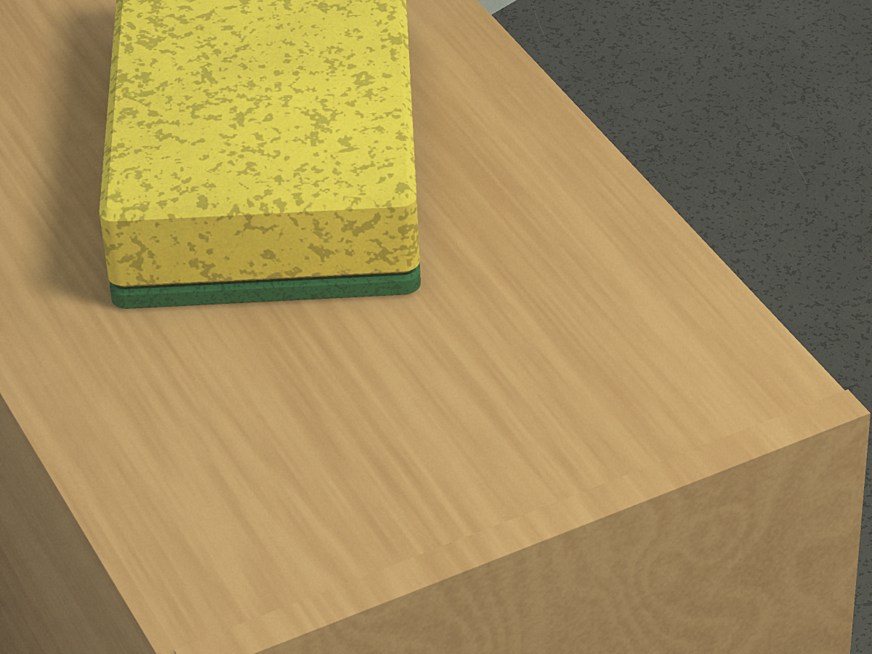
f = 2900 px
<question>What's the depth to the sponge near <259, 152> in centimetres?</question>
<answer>The photo places the sponge near <259, 152> at a depth of 68.4 cm.</answer>
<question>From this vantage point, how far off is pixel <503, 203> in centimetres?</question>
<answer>The photo places pixel <503, 203> at a depth of 71.4 cm.</answer>
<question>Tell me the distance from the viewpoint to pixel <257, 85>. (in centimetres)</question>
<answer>From where the picture was taken, pixel <257, 85> is about 70.5 cm away.</answer>
